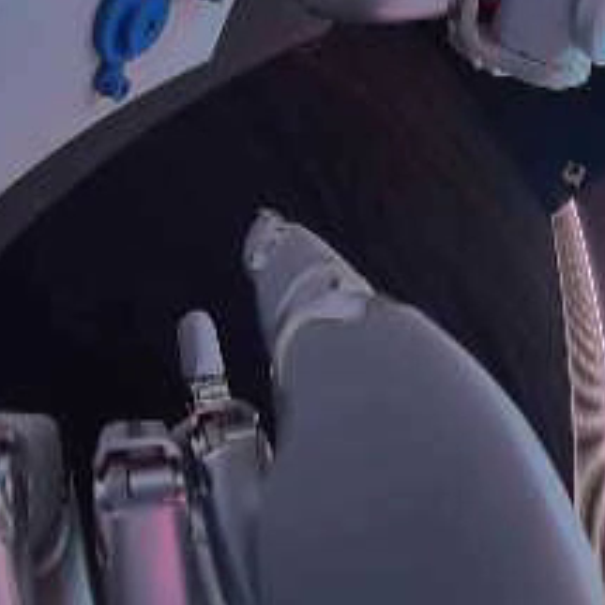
| distance camera to pixel <46, 201> (feet) | 1 |
| pixel <561, 161> depth value (feet) | 8 |
| pixel <558, 187> range from camera (feet) | 8 |
| depth reading for pixel <600, 108> (feet) | 7 |
